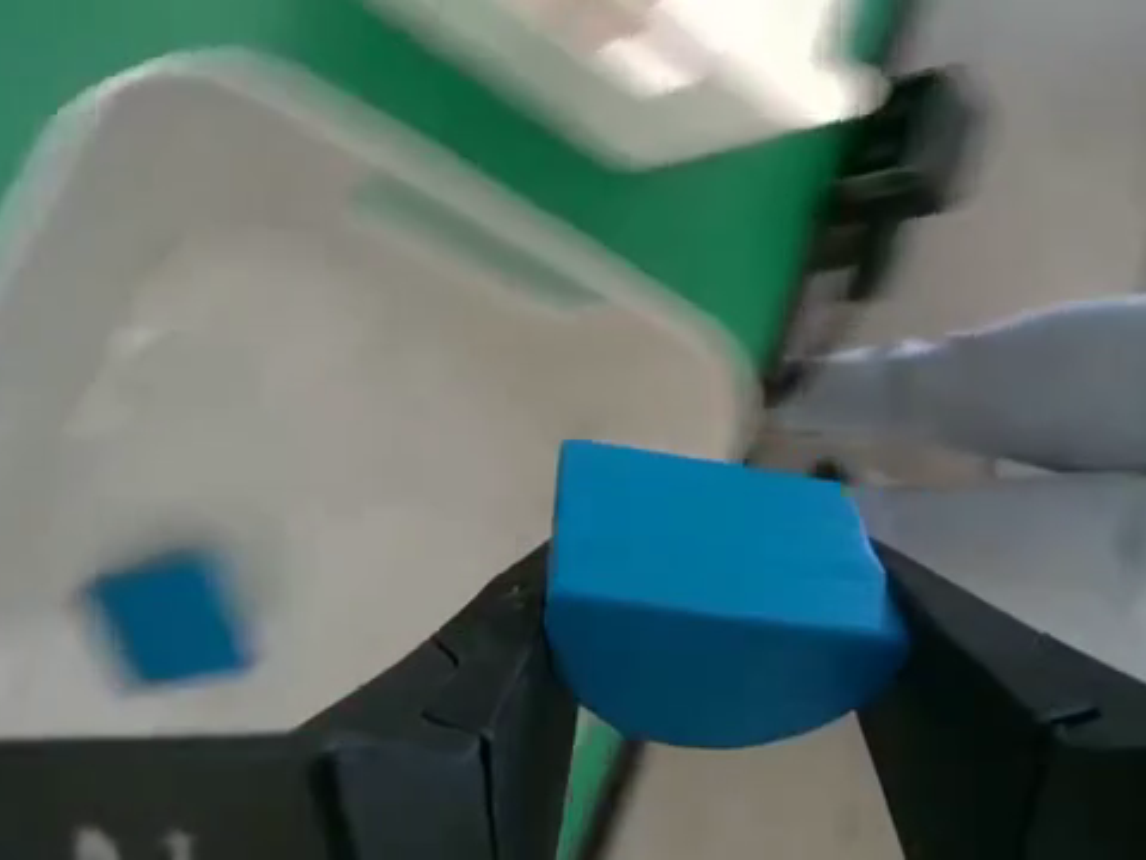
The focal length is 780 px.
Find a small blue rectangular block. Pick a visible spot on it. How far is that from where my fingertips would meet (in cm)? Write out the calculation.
Where the fingertips would meet: at (708, 573), depth ≈ 11.0 cm
Small blue rectangular block: at (161, 600), depth ≈ 18.0 cm
Forward = object depth - fingertip depth = 18.0 - 11.0 = 7.0 cm
Right of the fingertips ≈ -12.2 cm
Down from the fingertips ≈ 1.9 cm
Straight-line distance = √(forward² + right² + down²) = √(7.0² + (-12.2)² + 1.9²) = 14.2 cm
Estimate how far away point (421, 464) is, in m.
0.223
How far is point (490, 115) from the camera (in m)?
0.231
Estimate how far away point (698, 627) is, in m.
0.081
